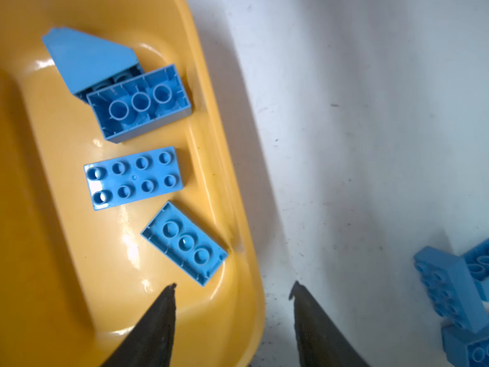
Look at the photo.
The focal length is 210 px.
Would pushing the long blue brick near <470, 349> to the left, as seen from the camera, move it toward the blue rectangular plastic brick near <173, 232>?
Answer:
Yes.
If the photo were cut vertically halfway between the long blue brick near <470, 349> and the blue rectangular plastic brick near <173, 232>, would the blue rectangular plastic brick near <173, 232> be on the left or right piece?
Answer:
Left.
